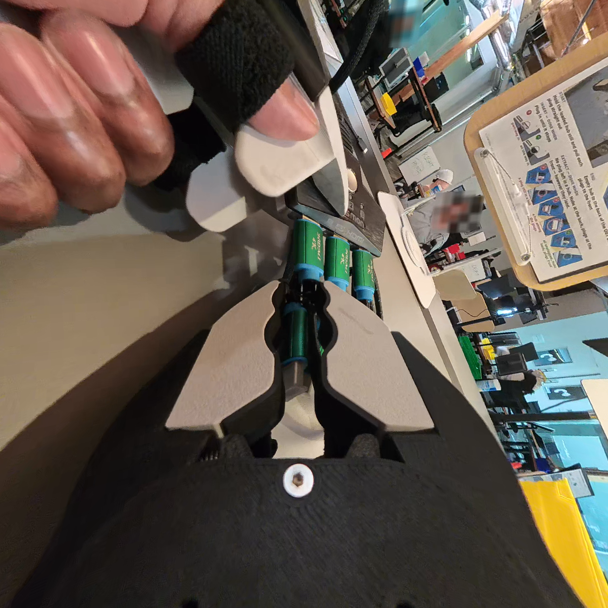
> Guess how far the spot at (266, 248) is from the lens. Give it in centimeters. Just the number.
18.8
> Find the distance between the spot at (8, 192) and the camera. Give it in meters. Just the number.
0.061
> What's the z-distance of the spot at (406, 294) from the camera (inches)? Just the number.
16.1
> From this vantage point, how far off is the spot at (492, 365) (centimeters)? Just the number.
341.2
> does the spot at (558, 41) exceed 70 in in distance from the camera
yes
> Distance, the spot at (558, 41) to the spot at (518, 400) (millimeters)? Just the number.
5725
